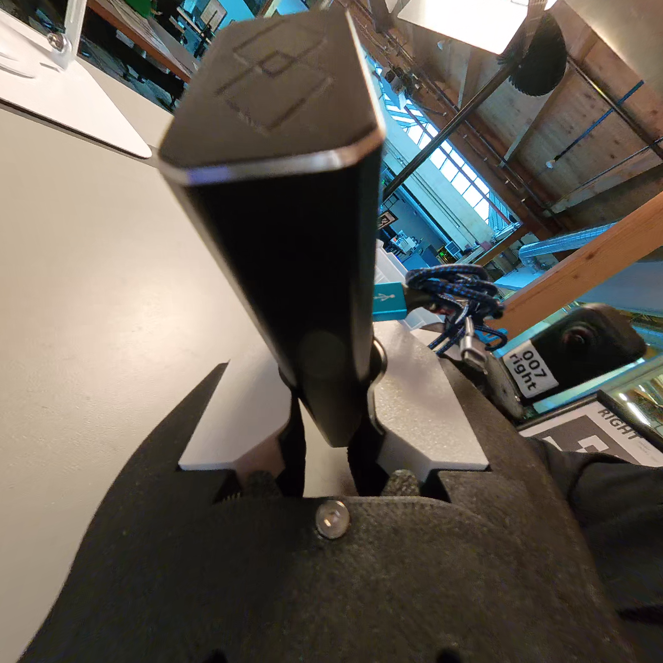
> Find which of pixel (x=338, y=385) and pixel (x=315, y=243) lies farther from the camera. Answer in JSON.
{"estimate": "pixel (x=338, y=385)"}
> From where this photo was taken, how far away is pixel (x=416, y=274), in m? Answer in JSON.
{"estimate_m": 0.098}
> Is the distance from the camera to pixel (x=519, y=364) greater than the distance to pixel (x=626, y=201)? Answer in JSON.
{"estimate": false}
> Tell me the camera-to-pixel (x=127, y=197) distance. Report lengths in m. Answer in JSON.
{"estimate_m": 0.233}
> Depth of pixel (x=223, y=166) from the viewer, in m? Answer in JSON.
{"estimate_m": 0.031}
